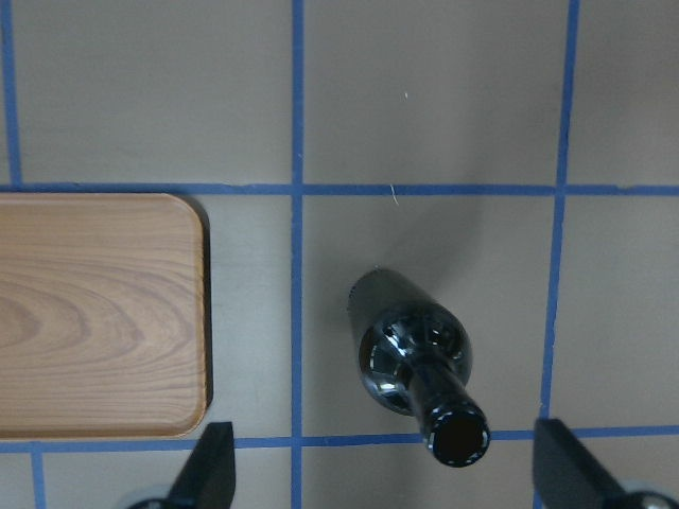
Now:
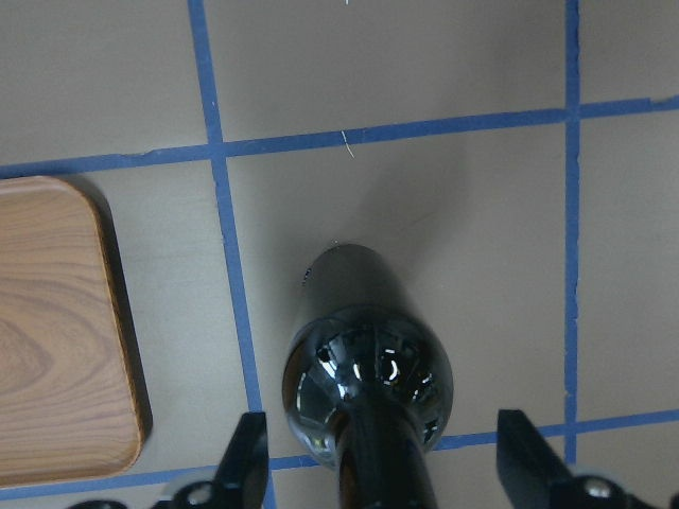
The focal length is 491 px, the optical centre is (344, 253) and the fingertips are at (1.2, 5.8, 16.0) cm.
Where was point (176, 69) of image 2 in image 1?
[277, 128]
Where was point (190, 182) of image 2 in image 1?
[273, 210]
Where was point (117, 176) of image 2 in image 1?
[218, 200]
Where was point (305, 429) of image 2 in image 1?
[375, 380]
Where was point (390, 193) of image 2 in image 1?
[422, 234]
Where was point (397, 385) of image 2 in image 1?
[441, 351]
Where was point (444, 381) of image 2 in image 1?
[468, 360]
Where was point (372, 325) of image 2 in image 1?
[421, 314]
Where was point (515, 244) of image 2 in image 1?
[510, 282]
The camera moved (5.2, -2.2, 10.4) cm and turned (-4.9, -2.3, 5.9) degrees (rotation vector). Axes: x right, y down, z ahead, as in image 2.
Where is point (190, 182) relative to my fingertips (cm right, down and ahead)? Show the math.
In image 1: (273, 210)
Lens distortion: small
With the camera's turn undone = (273, 210) rotated by (4.9, 2.3, -5.9) degrees = (286, 174)
Shift in x = 286 - 190 = 96 px
Pixels from centre = 286 - 344 = -58 px
Depth = (focal length · move right - pixels from centre · move ahead) / shift = (491 · 5.2 - (-58) · 10.4) / 96 = (2553.2 - (-603.2)) / 96 = 3156.4 / 96 = 32.9 cm
Right of the camera = (x - centre x) · depth / focal length = (190 - 344) · 32.9 / 491 = -10.3 cm
Down from the camera = (y - centre y) · depth / focal length = (182 - 253) · 32.9 / 491 = -4.8 cm
Offset = (right, down, depth) - fingertips = (-10.3, -4.8, 32.9) - (1.2, 5.8, 16.0) = (-11.5, -10.6, 16.9) cm
Would the fingertips close on that exact spot? no
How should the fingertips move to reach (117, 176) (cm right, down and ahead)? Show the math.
In image 1: (218, 200)
Lens distortion: small
With the camera's turn undone = (218, 200) rotated by (4.9, 2.3, -5.9) degrees = (230, 170)
Shift in x = 230 - 117 = 113 px
Pixels from centre = 230 - 344 = -114 px
Depth = (focal length · move right - pixels from centre · move ahead) / shift = (491 · 5.2 - (-114) · 10.4) / 113 = (2553.2 - (-1185.6)) / 113 = 3738.8 / 113 = 33.1 cm
Right of the camera = (x - centre x) · depth / focal length = (117 - 344) · 33.1 / 491 = -15.3 cm
Down from the camera = (y - centre y) · depth / focal length = (176 - 253) · 33.1 / 491 = -5.2 cm
Offset = (right, down, depth) - fingertips = (-15.3, -5.2, 33.1) - (1.2, 5.8, 16.0) = (-16.5, -11.0, 17.1) cm
Would the fingertips close on that exact spot? no
